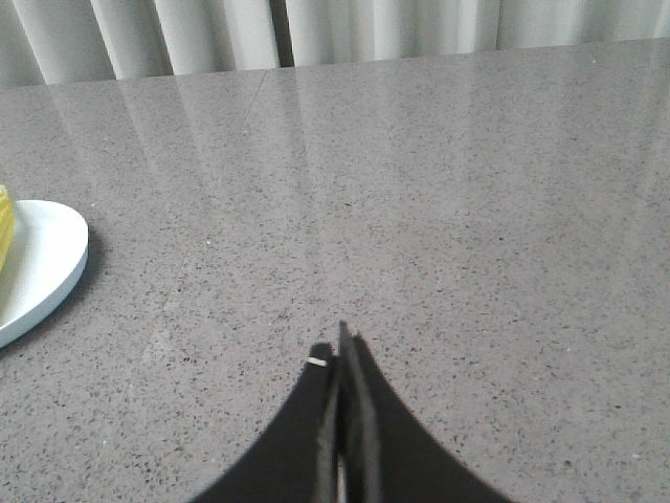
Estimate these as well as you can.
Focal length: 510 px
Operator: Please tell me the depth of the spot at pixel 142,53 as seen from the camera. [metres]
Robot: About 0.750 m
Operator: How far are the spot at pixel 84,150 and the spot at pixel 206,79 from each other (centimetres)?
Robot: About 22.2 cm
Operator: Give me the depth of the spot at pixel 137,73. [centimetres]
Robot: About 75.9 cm
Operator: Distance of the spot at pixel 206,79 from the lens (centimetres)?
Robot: About 72.2 cm
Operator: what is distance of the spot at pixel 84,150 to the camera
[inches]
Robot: About 22.3 in
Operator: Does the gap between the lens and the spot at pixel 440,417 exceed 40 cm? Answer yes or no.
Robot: No
